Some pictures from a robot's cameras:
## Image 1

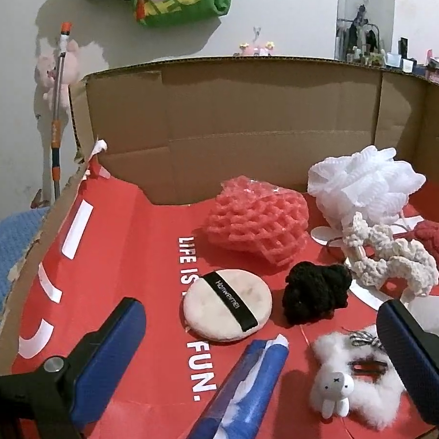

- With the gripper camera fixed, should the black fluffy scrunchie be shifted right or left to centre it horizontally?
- Left.
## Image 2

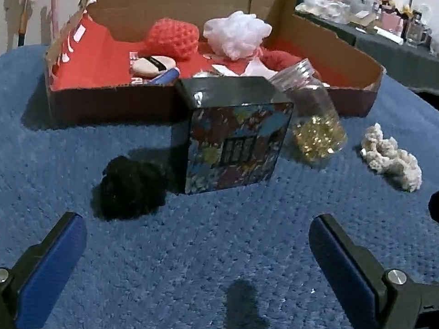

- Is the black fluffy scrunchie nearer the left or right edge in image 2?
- Left.
